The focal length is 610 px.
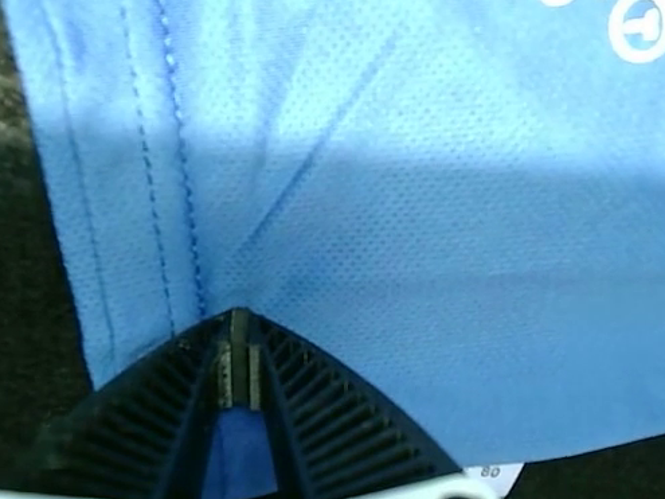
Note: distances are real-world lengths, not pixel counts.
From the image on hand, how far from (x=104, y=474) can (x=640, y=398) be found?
0.137 m

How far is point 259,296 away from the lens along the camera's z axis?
0.433 feet

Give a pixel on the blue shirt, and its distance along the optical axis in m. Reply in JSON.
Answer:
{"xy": [417, 180], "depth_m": 0.132}

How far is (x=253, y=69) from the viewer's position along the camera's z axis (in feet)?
0.385

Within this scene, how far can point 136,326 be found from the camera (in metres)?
0.124

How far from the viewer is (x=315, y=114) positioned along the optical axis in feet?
0.405

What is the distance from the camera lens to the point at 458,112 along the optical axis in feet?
0.428

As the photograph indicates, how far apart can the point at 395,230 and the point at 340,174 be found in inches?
0.71

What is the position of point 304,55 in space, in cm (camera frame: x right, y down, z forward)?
(-0.6, -3.8, 12.0)

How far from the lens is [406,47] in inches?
4.91

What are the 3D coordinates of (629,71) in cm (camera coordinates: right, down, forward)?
(6.6, -4.0, 13.9)

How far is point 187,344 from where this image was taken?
11.5 cm

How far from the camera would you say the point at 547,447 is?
160mm

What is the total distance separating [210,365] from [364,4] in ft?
0.250

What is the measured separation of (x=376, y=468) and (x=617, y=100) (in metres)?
0.101

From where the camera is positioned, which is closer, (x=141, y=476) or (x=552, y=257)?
(x=141, y=476)

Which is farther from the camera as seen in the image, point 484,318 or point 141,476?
point 484,318
